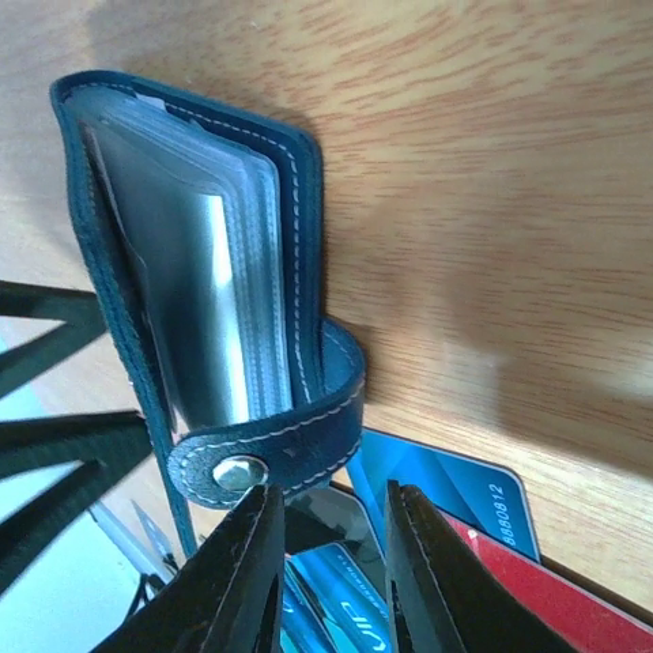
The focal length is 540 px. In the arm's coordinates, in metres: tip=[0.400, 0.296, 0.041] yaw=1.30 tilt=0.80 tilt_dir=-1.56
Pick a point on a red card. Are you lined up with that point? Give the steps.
Red card: at (596, 626)
Going straight down, the gripper lands at: (428, 429)
Error right in the image ≈ 0.042 m
Error up in the image ≈ -0.021 m
Image right, in the arm's axes = (cos(yaw), sin(yaw)) = (cos(1.30), sin(1.30)) = (0.267, 0.964)
Image up, in the arm's axes = (-sin(yaw), cos(yaw)) = (-0.964, 0.267)
Move = error right × image right + error up × image up = 0.042 × (0.267, 0.964) + (-0.021) × (-0.964, 0.267) = (0.031, 0.035) m
Target = tip + move = (0.400, 0.296) + (0.031, 0.035) = (0.431, 0.331) m
Length of the move = √(0.031² + 0.035²) = 0.047 m
Lined up (within 0.02 m)? 0.047 ≥ 0.02, so no
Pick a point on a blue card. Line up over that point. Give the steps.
Blue card: at (480, 493)
Going straight down, the gripper lands at: (428, 429)
Error right in the image ≈ 0.015 m
Error up in the image ≈ -0.007 m
Image right, in the arm's axes = (cos(yaw), sin(yaw)) = (cos(1.30), sin(1.30)) = (0.267, 0.964)
Image up, in the arm's axes = (-sin(yaw), cos(yaw)) = (-0.964, 0.267)
Move = error right × image right + error up × image up = 0.015 × (0.267, 0.964) + (-0.007) × (-0.964, 0.267) = (0.011, 0.013) m
Target = tip + move = (0.400, 0.296) + (0.011, 0.013) = (0.411, 0.309) m
Length of the move = √(0.011² + 0.013²) = 0.017 m
Lined up before moving (within 0.02 m)? 0.017 < 0.02, so yes
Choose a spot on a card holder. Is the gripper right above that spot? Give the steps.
Card holder: at (250, 166)
Going straight down, the gripper lands at: (428, 429)
Error right in the image ≈ -0.036 m
Error up in the image ≈ 0.050 m
Image right, in the arm's axes = (cos(yaw), sin(yaw)) = (cos(1.30), sin(1.30)) = (0.267, 0.964)
Image up, in the arm's axes = (-sin(yaw), cos(yaw)) = (-0.964, 0.267)
Move = error right × image right + error up × image up = -0.036 × (0.267, 0.964) + 0.050 × (-0.964, 0.267) = (-0.058, -0.021) m
Target = tip + move = (0.400, 0.296) + (-0.058, -0.021) = (0.342, 0.275) m
Length of the move = √((-0.058)² + (-0.021)²) = 0.062 m
Lined up (within 0.02 m)? 0.062 ≥ 0.02, so no
